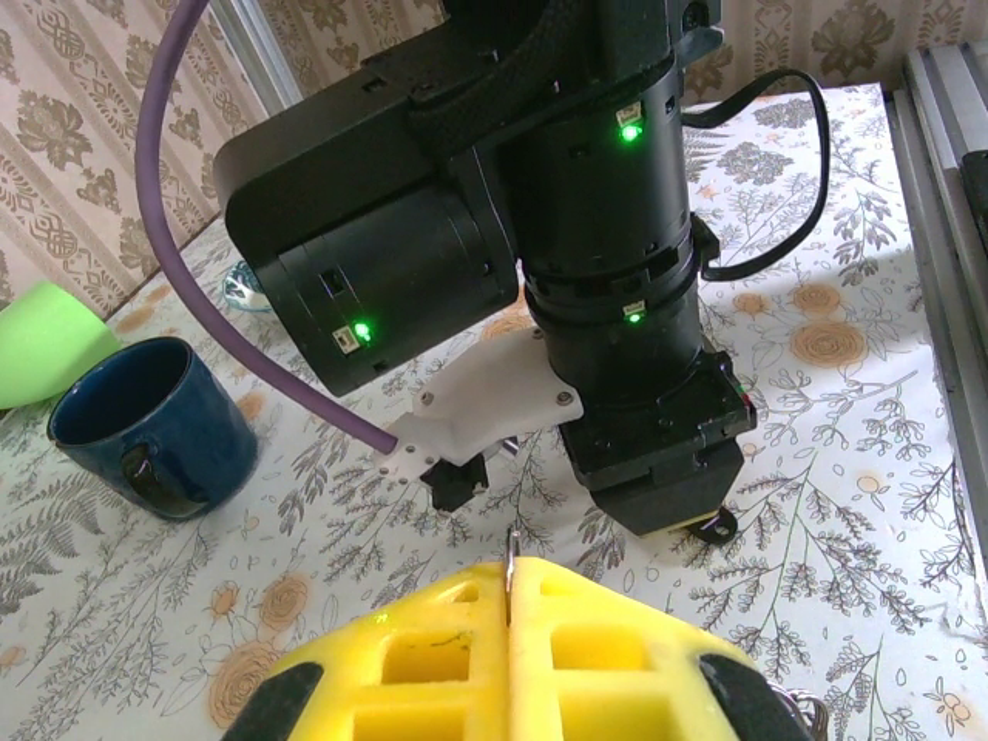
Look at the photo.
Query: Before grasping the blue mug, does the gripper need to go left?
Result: Yes.
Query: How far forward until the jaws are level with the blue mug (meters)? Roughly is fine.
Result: Around 0.21 m.
